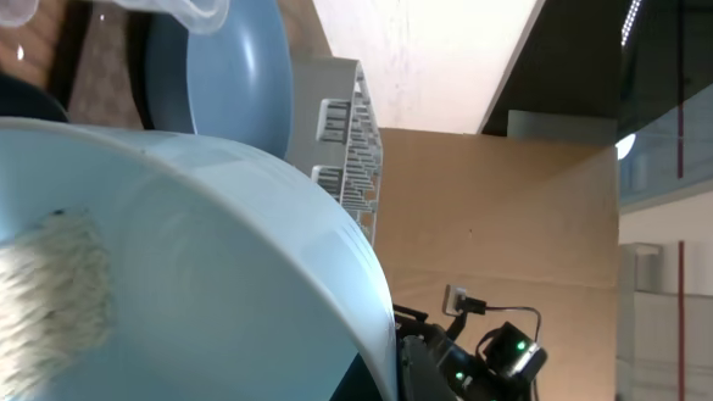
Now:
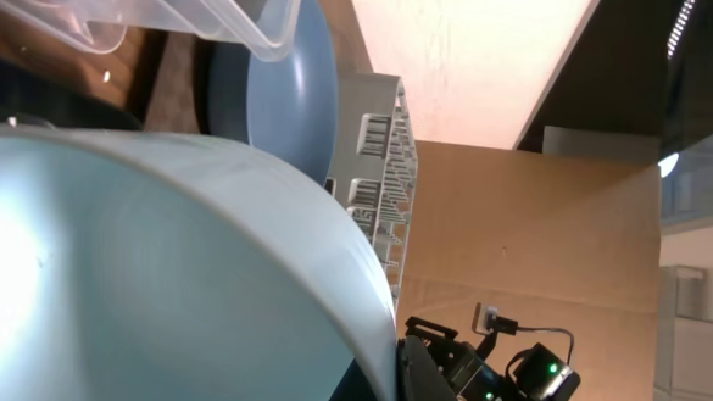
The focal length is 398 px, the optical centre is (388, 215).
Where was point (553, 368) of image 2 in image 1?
[521, 346]
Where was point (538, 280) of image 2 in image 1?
[505, 262]
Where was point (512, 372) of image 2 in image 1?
[482, 351]
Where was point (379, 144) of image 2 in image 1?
[341, 131]
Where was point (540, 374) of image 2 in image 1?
[509, 352]
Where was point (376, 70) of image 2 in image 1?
[334, 54]
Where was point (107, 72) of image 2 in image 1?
[21, 48]
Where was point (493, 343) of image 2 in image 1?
[462, 323]
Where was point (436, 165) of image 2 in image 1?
[402, 152]
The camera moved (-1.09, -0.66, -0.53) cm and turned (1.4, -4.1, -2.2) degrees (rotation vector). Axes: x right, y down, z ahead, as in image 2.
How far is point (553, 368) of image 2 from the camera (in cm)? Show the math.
Match in image 1: (521, 346)
Lens distortion: small
Corrected for the turn = (521, 346) rotated by (-1.4, 4.1, 2.2) degrees = (549, 366)
Disparity in x = 549 − 553 = -4 px, too small to triangulate
Depth by eye ≈ 51.8 cm
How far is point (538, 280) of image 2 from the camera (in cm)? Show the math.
Match in image 1: (505, 262)
Lens distortion: small
Corrected for the turn = (505, 262) rotated by (-1.4, 4.1, 2.2) degrees = (535, 278)
Disparity in x = 535 − 538 = -3 px, too small to triangulate
Depth by eye ≈ 110.0 cm
